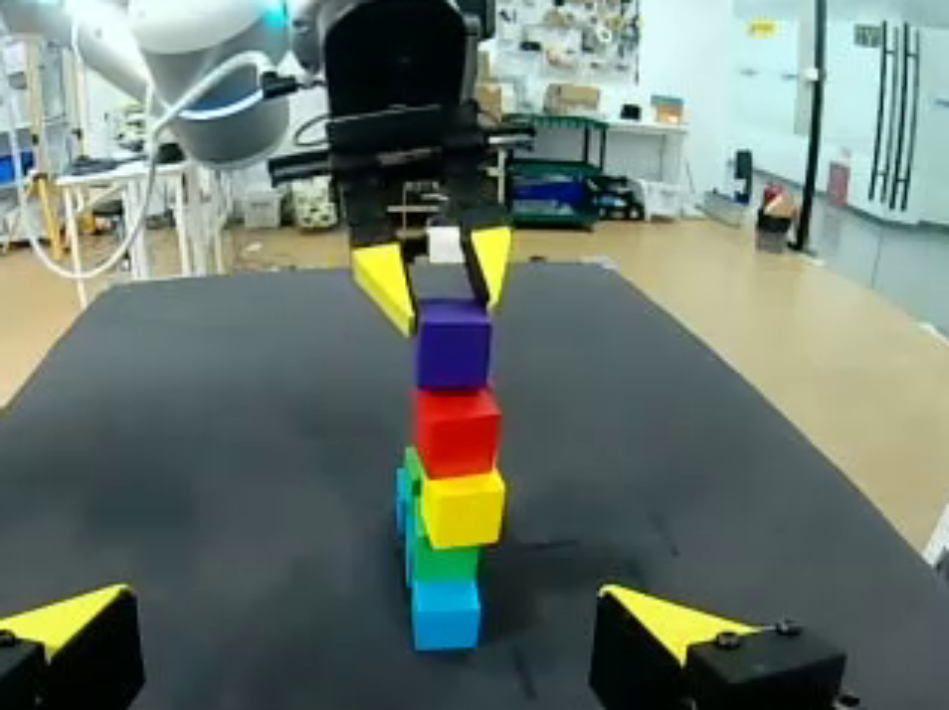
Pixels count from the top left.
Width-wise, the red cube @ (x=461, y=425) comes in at 3.5 centimetres.
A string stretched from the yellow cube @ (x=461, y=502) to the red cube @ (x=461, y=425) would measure 3.4 centimetres.
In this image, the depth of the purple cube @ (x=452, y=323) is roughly 25.3 centimetres.
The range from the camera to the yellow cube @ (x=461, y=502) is 26.2 centimetres.
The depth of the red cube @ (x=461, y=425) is 25.6 centimetres.
